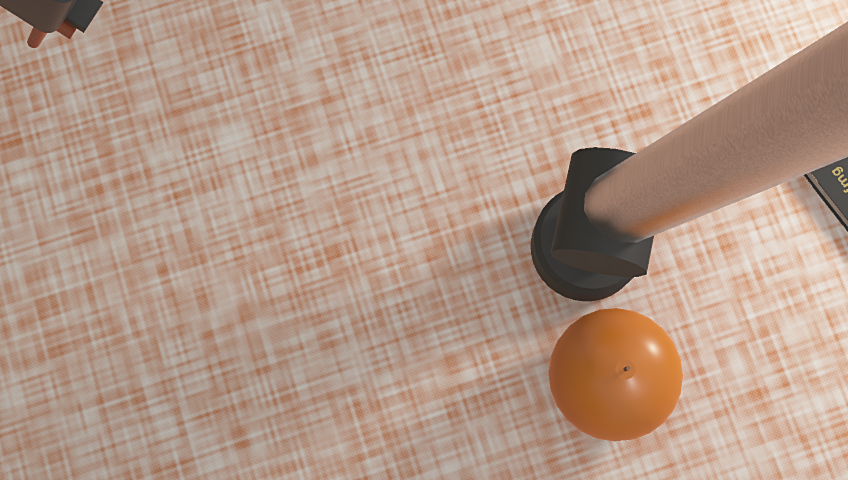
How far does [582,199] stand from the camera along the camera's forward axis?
614 millimetres

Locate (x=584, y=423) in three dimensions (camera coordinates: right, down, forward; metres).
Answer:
(0.099, 0.113, 0.662)

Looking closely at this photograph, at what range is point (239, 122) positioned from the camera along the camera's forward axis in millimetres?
761

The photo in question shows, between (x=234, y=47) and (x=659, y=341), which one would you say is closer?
(x=659, y=341)

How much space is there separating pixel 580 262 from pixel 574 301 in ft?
0.33

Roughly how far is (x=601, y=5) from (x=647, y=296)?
8.36 inches

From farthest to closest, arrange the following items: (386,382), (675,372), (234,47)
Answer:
(234,47) > (386,382) > (675,372)

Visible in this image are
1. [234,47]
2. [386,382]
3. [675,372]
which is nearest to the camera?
[675,372]

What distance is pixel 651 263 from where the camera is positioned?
2.418 feet

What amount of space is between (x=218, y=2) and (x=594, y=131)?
11.23 inches

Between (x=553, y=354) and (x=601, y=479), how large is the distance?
3.80 inches

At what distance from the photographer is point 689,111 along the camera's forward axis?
75.8cm

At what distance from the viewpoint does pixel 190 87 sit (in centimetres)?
76.6

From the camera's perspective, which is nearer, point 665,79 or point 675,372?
point 675,372

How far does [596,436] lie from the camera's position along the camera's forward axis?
26.39 inches

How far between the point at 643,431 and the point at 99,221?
392 millimetres

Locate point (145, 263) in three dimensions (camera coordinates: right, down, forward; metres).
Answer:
(-0.191, 0.016, 0.741)

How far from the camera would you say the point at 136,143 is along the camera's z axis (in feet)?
2.49

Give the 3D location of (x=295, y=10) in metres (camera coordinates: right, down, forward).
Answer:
(-0.093, -0.165, 0.777)

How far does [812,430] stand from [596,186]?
253 mm

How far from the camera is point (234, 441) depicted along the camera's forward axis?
0.72 meters

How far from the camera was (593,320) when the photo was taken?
0.67m
